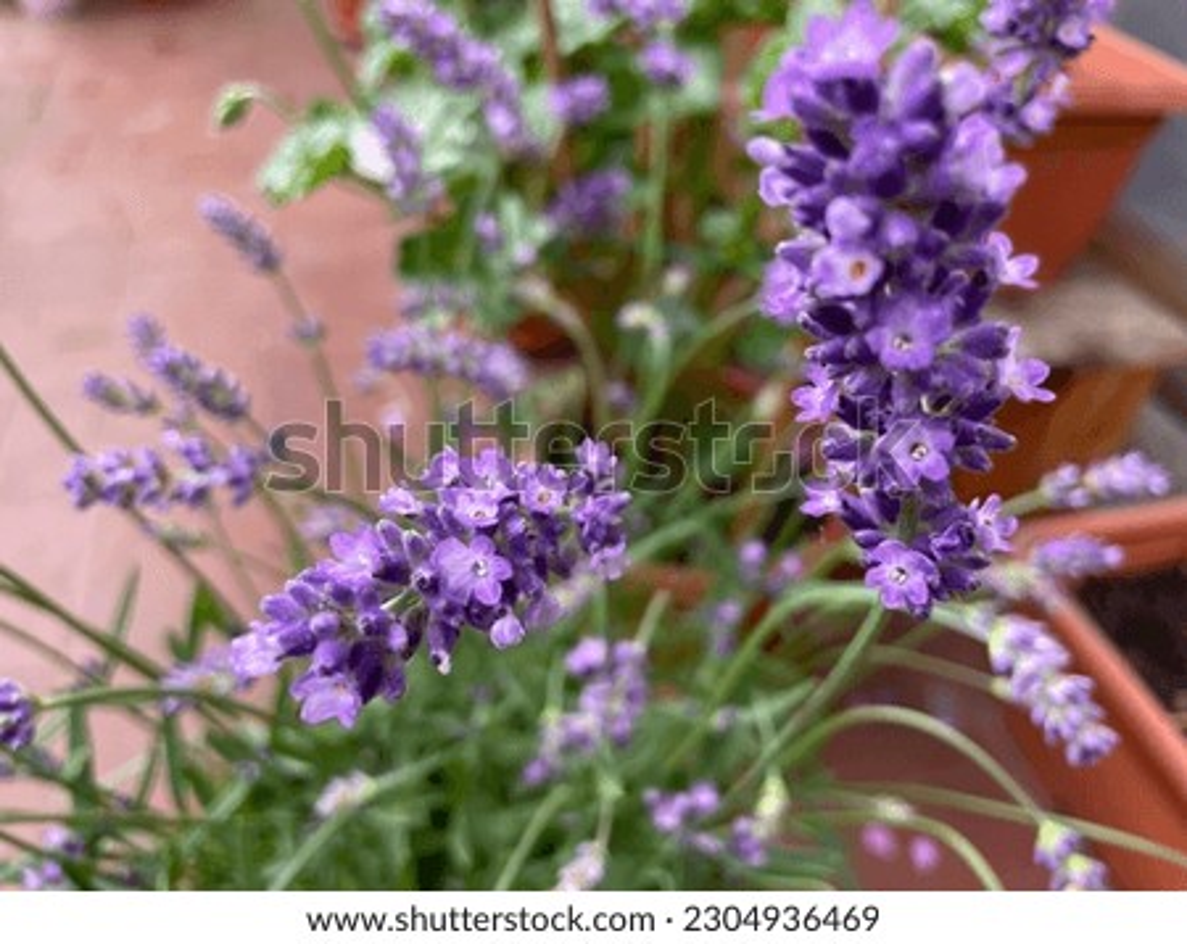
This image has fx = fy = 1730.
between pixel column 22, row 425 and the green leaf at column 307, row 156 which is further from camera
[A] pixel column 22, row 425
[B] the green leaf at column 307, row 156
[A] pixel column 22, row 425
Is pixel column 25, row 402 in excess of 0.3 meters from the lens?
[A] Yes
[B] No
[A] Yes
